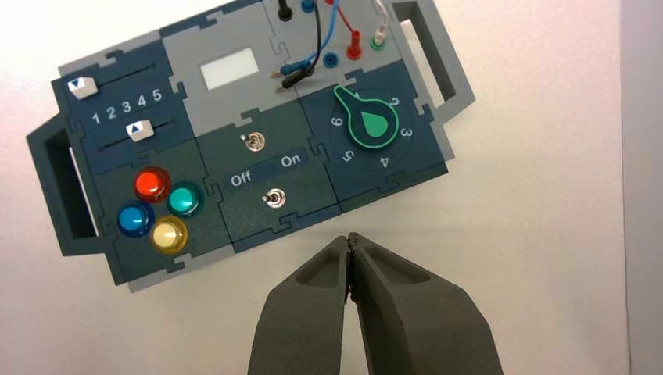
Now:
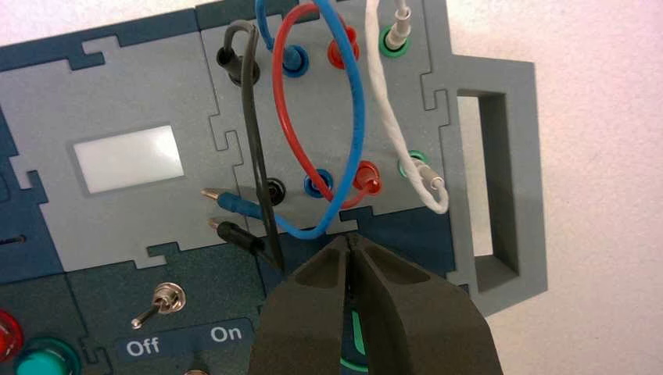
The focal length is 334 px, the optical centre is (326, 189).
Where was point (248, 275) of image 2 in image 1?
[299, 120]
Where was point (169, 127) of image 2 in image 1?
[249, 48]
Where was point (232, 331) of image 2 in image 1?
[294, 158]
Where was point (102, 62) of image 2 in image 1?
[215, 23]
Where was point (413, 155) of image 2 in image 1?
[377, 38]
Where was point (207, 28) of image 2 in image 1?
out of view
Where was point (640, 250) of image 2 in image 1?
[561, 116]
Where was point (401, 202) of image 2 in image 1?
[377, 62]
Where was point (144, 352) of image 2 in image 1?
[241, 182]
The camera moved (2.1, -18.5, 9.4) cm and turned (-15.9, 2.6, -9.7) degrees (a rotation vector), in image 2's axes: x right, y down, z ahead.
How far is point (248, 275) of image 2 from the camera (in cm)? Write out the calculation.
In image 1: (299, 120)
Lens distortion: small
Corrected for the turn = (299, 120) rotated by (15.9, -2.6, 9.7) degrees = (302, 9)
Shift in y = 9 - 275 = -266 px
Pixels from centre = 9 - 189 = -180 px
Depth = (focal length * move down - pixels from centre * move ahead) / shift = (334 * (-18.5) - (-180) * 9.4) / (-266) = (-6179 - (-1692)) / (-266) = -4487 / (-266) = 16.9 cm
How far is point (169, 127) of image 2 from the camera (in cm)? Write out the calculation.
In image 1: (249, 48)
Lens distortion: small
Corrected for the turn = (249, 48) rotated by (15.9, -2.6, 9.7) degrees = (256, -97)
Shift in y = -97 - 127 = -224 px
Pixels from centre = -97 - 189 = -286 px
Depth = (focal length * move down - pixels from centre * move ahead) / shift = (334 * (-18.5) - (-286) * 9.4) / (-224) = (-6179 - (-2688.4)) / (-224) = -3490.6 / (-224) = 15.6 cm
